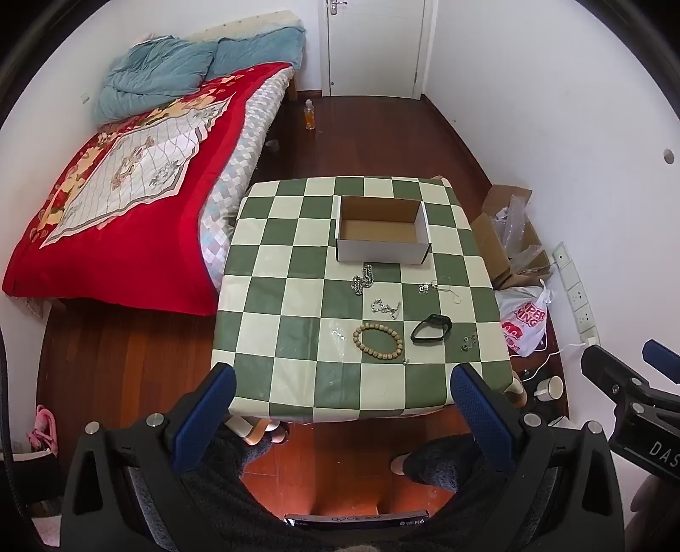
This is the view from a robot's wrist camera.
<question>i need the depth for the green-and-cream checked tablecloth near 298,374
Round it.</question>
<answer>42 centimeters.</answer>
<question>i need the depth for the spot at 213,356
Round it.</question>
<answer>43 centimeters.</answer>
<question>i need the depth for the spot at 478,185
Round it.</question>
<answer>132 centimeters.</answer>
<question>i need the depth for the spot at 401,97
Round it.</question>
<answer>194 centimeters.</answer>
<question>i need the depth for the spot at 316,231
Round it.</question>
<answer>56 centimeters.</answer>
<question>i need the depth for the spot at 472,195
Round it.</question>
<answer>127 centimeters.</answer>
